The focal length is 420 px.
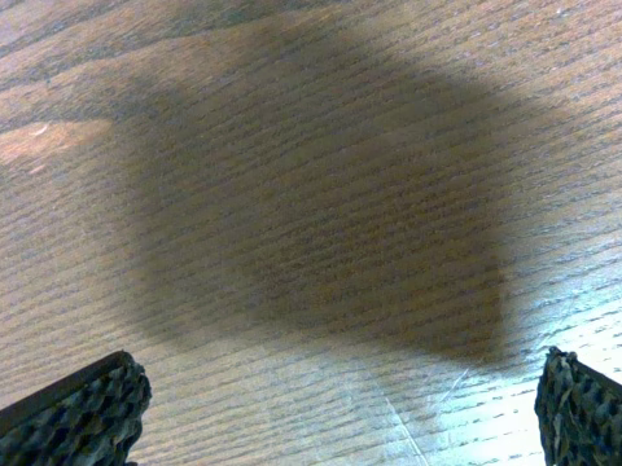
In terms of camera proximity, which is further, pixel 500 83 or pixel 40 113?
pixel 40 113

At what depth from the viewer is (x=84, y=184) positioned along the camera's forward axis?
142mm

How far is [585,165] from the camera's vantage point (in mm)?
105

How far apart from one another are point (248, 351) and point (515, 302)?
8.2cm

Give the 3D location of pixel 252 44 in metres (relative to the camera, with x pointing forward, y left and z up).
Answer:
(0.123, 0.017, 0.055)

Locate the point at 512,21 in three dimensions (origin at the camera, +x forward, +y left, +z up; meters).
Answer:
(0.105, -0.053, 0.055)

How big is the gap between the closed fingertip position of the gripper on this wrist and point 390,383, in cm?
3.6

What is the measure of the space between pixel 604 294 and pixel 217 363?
0.116 m

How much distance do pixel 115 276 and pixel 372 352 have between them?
87 millimetres

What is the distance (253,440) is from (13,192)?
11.6cm

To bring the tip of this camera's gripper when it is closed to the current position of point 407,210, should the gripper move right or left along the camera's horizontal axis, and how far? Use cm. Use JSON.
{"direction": "right", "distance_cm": 2.1}

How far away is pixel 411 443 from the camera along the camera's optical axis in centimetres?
12.5

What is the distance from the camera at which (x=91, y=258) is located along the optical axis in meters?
0.145

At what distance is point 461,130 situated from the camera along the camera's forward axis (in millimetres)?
111

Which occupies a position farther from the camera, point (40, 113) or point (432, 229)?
point (40, 113)

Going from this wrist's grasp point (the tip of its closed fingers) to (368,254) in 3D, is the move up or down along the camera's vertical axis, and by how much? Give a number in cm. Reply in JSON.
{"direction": "up", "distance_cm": 2.8}

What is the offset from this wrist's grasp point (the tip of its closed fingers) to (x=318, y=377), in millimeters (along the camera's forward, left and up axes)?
(35, 4, -11)

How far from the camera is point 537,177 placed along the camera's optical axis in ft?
0.354

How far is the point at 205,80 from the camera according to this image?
12.8 centimetres

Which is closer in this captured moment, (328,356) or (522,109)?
(522,109)

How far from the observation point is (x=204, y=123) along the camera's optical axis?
0.425 ft

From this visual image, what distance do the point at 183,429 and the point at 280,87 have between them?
0.115 meters

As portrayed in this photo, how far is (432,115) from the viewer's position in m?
0.113

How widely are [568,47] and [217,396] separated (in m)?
0.145

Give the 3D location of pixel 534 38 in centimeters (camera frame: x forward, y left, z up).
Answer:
(10.4, -5.8, 5.1)
